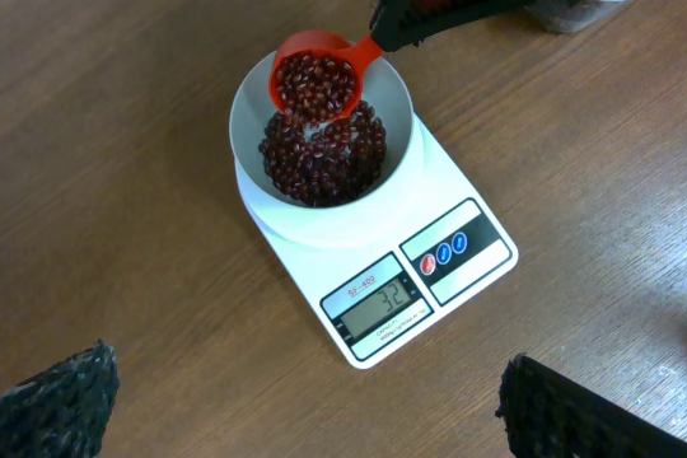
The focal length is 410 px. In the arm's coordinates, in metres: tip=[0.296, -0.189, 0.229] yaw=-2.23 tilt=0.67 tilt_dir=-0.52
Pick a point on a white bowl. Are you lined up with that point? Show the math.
White bowl: pixel (347, 224)
Spot straight below the gripper: (347, 335)
Gap right in the picture ≈ 0.002 m
Gap up in the picture ≈ 0.080 m
Picture right, in the arm's axes = (cos(yaw), sin(yaw)) = (cos(-2.23), sin(-2.23)) = (-0.612, -0.790)
Picture up, in the arm's axes = (-sin(yaw), cos(yaw)) = (0.790, -0.612)
Move = gap right × picture right + gap up × picture up = 0.002 × (-0.612, -0.790) + 0.080 × (0.790, -0.612) = (0.062, -0.051) m
Target = tip + move = (0.296, -0.189) + (0.062, -0.051) = (0.358, -0.240) m
Length of the move = √(0.062² + (-0.051)²) = 0.080 m
Lined up (within 0.02 m)? 0.080 ≥ 0.02, so no
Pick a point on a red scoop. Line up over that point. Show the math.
Red scoop: pixel (319, 42)
Spot straight below the gripper: (347, 335)
Gap right in the picture ≈ -0.010 m
Gap up in the picture ≈ 0.167 m
Picture right, in the arm's axes = (cos(yaw), sin(yaw)) = (cos(-2.23), sin(-2.23)) = (-0.612, -0.790)
Picture up, in the arm's axes = (-sin(yaw), cos(yaw)) = (0.790, -0.612)
Move = gap right × picture right + gap up × picture up = -0.010 × (-0.612, -0.790) + 0.167 × (0.790, -0.612) = (0.138, -0.094) m
Target = tip + move = (0.296, -0.189) + (0.138, -0.094) = (0.434, -0.283) m
Length of the move = √(0.138² + (-0.094)²) = 0.167 m
Already lined up (within 0.02 m)? 0.167 ≥ 0.02, so no
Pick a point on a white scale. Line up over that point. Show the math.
White scale: pixel (382, 288)
Spot straight below the gripper: (347, 335)
Gap right in the picture ≈ 0.026 m
Gap up in the picture ≈ 0.034 m
Picture right, in the arm's axes = (cos(yaw), sin(yaw)) = (cos(-2.23), sin(-2.23)) = (-0.612, -0.790)
Picture up, in the arm's axes = (-sin(yaw), cos(yaw)) = (0.790, -0.612)
Move = gap right × picture right + gap up × picture up = 0.026 × (-0.612, -0.790) + 0.034 × (0.790, -0.612) = (0.011, -0.041) m
Target = tip + move = (0.296, -0.189) + (0.011, -0.041) = (0.307, -0.230) m
Length of the move = √(0.011² + (-0.041)²) = 0.042 m
Already lined up (within 0.02 m)? 0.042 ≥ 0.02, so no
